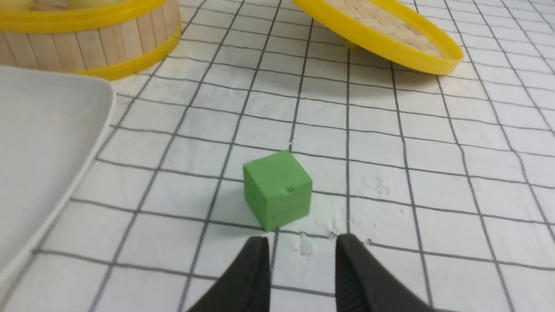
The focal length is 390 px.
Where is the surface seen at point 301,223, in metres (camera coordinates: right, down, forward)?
(0.011, 0.041, 0.269)

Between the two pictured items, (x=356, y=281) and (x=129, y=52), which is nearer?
(x=356, y=281)

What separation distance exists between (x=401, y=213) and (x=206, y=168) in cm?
14.8

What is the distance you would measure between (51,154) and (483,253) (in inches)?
12.24

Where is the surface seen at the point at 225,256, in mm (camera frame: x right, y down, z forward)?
(-38, 58, 247)

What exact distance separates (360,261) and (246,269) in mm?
28

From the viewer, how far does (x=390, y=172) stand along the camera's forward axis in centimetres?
31.0

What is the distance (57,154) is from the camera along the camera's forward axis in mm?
292

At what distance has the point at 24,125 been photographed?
12.28 inches

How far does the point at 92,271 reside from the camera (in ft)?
0.77

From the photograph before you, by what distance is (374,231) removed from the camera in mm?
268

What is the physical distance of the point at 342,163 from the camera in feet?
1.03

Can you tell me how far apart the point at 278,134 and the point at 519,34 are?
39.6 cm

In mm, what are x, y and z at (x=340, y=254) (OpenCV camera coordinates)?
(14, 24, 105)

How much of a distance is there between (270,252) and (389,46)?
0.21 metres

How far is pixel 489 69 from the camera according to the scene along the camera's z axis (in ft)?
1.46

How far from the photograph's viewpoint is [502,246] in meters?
0.26

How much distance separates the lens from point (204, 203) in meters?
0.28

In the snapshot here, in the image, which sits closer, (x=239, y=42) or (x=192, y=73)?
(x=192, y=73)

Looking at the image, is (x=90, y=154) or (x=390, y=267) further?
(x=90, y=154)

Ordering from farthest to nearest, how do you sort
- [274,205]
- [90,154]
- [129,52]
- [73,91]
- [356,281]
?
1. [129,52]
2. [73,91]
3. [90,154]
4. [274,205]
5. [356,281]

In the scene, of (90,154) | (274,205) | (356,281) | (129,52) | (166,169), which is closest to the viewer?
(356,281)

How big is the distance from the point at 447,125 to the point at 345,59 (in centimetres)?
13.8
